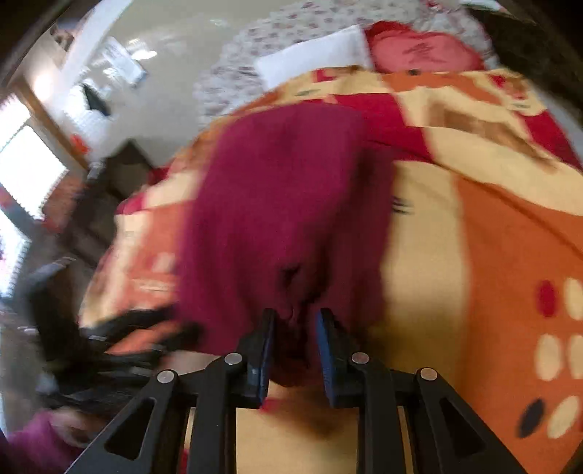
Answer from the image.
The camera is separated from the surface at [141, 327] by 17.8 cm.
For the surface at [369, 78] versus the surface at [331, 322], the deeper object is the surface at [369, 78].
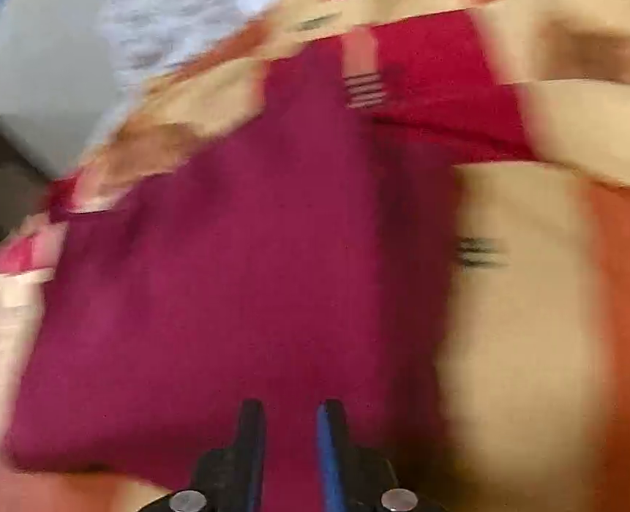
The camera is separated from the surface at [465, 159] by 23.3 cm.
For the surface at [354, 229] versus the surface at [111, 73], the deeper object is the surface at [111, 73].
